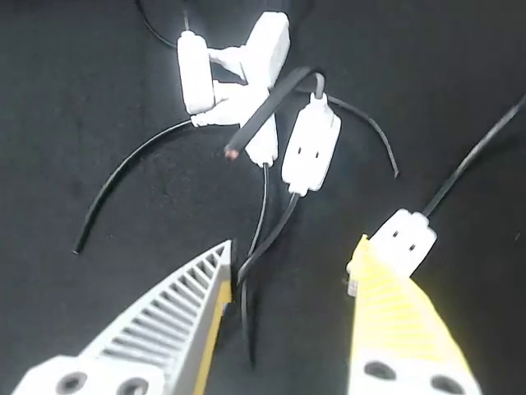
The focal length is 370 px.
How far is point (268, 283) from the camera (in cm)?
23.9
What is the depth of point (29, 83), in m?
0.31
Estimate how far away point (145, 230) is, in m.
0.26
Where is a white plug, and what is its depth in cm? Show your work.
Position in the image: (313, 140)
Edge pixels: (296, 193), (327, 100)
Size in pixels = √((327 - 296)² + (193 - 100)²) = 98 px
Real size ≈ 6.2 cm
Distance = focal length × real size / size in pixels = 370 × 6.2 / 98 = 23.4 cm
